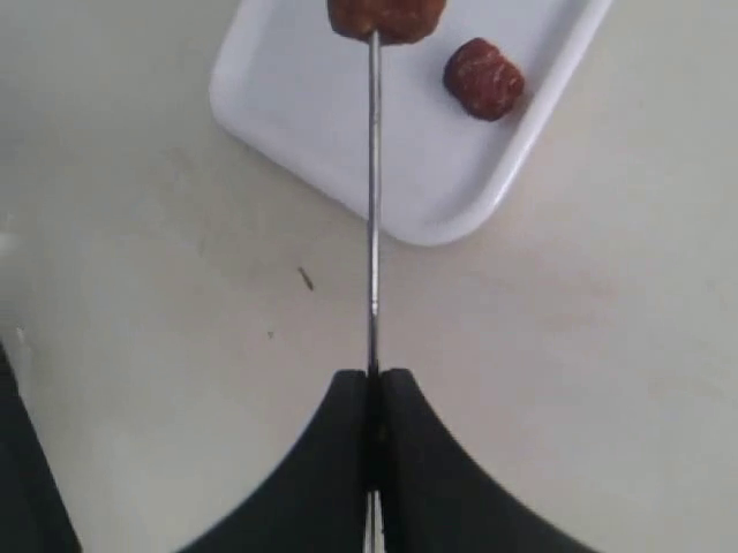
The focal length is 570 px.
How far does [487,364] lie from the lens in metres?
0.189

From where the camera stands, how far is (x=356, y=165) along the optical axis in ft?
0.785

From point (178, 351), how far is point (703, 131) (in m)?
0.255

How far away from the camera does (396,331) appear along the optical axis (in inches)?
8.44

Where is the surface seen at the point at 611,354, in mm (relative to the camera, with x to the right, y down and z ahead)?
(70, 29, 165)

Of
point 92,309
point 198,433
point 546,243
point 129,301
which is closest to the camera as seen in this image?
point 546,243

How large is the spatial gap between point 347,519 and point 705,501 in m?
0.121

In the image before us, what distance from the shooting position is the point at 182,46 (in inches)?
13.94

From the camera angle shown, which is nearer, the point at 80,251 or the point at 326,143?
the point at 326,143

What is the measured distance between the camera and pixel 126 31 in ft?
1.344

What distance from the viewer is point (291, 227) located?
0.263 meters

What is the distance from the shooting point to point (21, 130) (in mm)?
511

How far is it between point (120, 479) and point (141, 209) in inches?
6.17

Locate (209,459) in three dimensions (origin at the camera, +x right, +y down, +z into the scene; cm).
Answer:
(-7.5, 9.7, 27.1)

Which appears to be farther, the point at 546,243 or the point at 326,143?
the point at 326,143

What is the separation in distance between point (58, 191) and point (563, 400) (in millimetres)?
407

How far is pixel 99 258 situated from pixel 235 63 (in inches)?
6.54

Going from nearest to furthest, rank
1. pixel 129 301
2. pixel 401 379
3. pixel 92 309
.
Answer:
pixel 401 379 < pixel 129 301 < pixel 92 309

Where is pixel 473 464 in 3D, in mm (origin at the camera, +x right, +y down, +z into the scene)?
(15, 30, 81)

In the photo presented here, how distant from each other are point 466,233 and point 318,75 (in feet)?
0.393

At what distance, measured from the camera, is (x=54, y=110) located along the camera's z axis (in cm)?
47.0

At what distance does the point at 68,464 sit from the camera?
0.356 meters

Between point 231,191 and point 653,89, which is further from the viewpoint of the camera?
point 231,191
